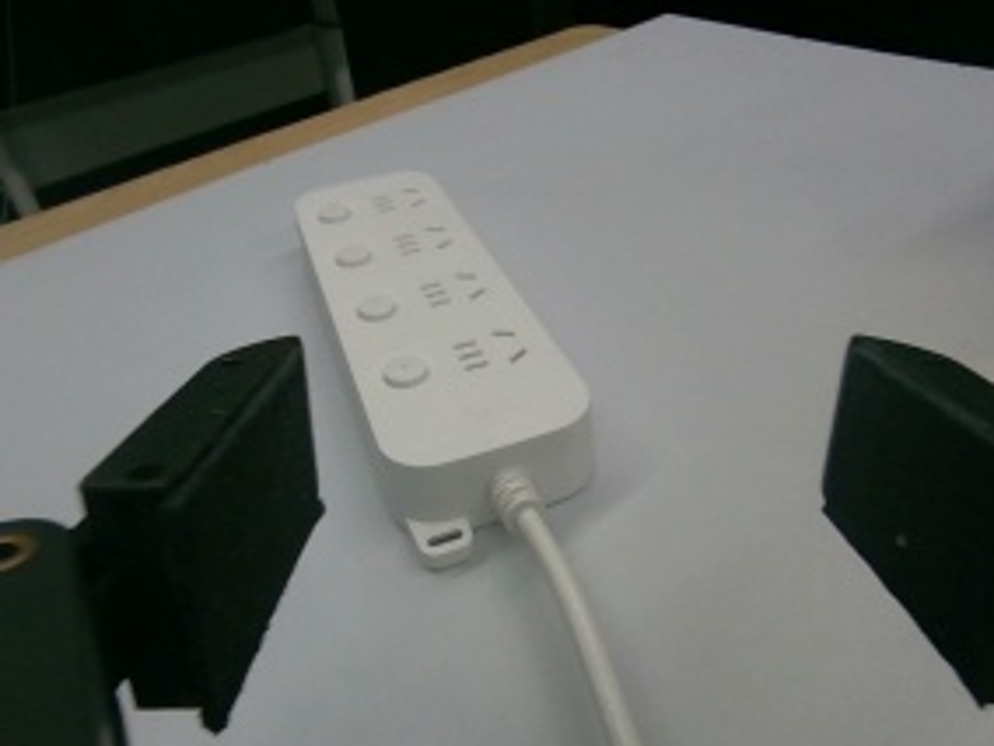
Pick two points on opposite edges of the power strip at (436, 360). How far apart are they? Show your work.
Physical size: about 6.8 cm
Opposite edges: (353, 387), (540, 328)
Size in the image = sqrt((540 - 353)^2 + (387 - 328)^2) = 196 px
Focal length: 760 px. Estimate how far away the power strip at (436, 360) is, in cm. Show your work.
Distance = focal length * physical size / size in the image = 760 * 6.8 / 196 = 26.4 cm
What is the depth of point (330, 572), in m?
0.230
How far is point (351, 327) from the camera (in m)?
0.276
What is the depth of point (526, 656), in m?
0.204
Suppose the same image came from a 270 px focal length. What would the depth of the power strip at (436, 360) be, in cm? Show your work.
Distance = focal length * physical size / size in the image = 270 * 6.8 / 196 = 9.4 cm
